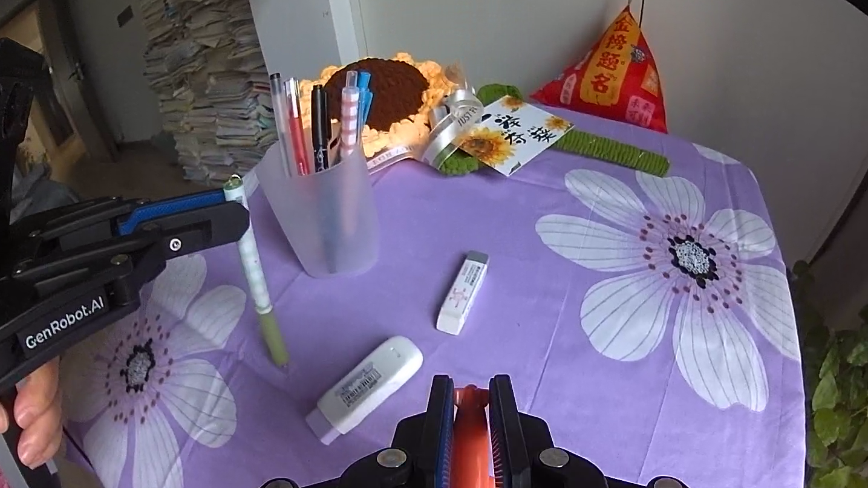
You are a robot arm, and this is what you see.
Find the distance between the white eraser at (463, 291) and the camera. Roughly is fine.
roughly 24 cm

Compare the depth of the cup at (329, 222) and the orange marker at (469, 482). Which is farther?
the cup

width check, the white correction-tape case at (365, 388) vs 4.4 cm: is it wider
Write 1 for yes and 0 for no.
0

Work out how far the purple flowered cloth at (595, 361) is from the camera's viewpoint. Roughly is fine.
roughly 22 cm

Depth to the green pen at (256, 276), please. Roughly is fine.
roughly 17 cm

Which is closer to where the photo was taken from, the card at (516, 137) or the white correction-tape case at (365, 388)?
the white correction-tape case

